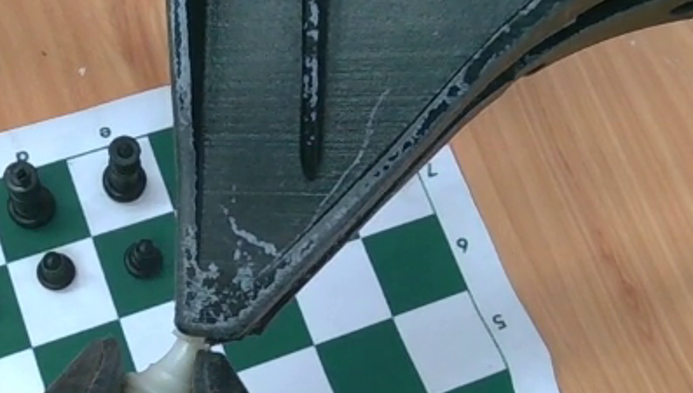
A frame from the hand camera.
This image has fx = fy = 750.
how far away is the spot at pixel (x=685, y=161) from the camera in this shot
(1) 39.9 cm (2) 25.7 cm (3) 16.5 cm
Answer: (1)
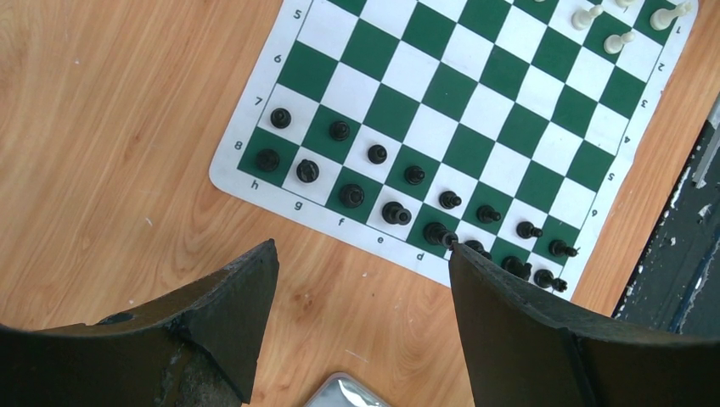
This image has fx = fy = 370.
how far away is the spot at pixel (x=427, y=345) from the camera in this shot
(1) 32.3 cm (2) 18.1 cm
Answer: (1)
